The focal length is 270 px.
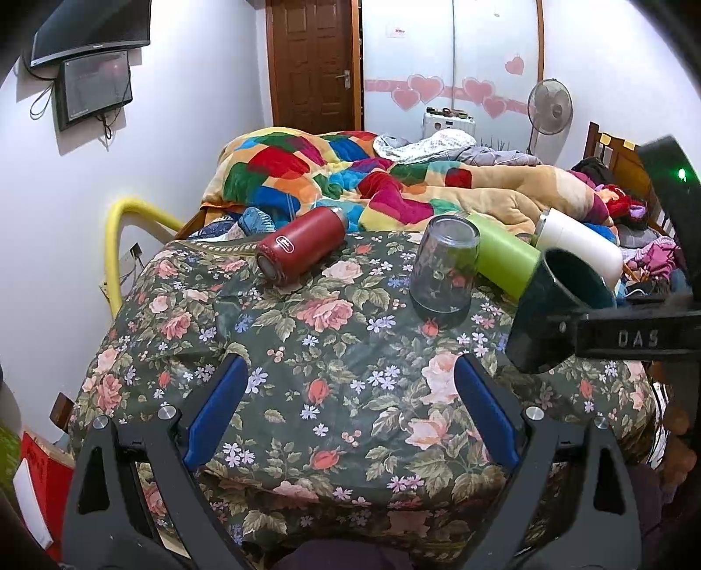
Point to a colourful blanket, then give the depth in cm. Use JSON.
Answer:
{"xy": [333, 171], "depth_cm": 85.3}

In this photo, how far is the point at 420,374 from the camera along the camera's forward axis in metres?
0.225

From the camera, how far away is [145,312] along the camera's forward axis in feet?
1.079

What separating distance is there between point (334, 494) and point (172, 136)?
1.738 metres

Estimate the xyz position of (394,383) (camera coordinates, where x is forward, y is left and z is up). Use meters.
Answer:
(0.221, -0.037, -0.088)

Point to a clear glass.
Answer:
[443,263]

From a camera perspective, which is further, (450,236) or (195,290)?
(195,290)

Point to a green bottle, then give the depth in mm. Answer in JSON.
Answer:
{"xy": [504, 259], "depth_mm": 264}

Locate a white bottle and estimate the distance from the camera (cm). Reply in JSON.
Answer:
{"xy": [578, 246], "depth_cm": 24.7}

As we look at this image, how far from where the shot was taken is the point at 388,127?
6.186 feet

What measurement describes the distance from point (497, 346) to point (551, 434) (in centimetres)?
20.5

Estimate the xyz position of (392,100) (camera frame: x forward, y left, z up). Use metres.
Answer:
(1.739, -0.319, 1.420)

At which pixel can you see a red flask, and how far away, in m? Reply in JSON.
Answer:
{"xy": [302, 246], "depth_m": 0.302}

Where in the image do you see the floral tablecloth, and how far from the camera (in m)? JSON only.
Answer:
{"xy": [307, 351], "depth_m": 0.251}

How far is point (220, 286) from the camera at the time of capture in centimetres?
40.5

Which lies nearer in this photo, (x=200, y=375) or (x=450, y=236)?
(x=450, y=236)

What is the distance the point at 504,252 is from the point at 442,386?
0.163 metres

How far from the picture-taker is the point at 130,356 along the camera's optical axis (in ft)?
0.911

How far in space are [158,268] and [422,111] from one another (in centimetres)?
209.8

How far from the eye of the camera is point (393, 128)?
1886 millimetres

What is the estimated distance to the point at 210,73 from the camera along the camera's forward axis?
4.259 feet

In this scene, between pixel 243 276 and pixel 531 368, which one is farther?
pixel 243 276

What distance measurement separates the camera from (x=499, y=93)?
1.524 metres
